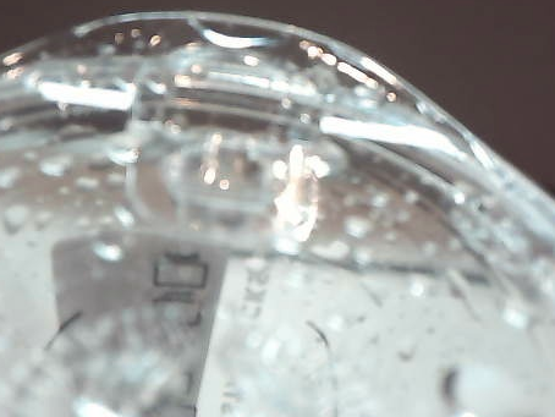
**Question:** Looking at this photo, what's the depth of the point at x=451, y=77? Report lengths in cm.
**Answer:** I'd estimate 47 cm.

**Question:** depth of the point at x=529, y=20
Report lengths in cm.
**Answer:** I'd say 45 cm.

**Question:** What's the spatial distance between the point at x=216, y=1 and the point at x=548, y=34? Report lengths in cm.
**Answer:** About 26 cm, straight-line.

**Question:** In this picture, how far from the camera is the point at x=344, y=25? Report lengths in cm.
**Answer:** I'd estimate 45 cm.

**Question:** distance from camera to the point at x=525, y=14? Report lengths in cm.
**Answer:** The camera is 44 cm from the point at x=525, y=14.

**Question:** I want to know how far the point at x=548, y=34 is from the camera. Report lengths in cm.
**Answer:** Close to 45 cm.

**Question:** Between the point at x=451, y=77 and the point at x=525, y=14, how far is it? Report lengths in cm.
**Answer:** About 7 cm, straight-line.

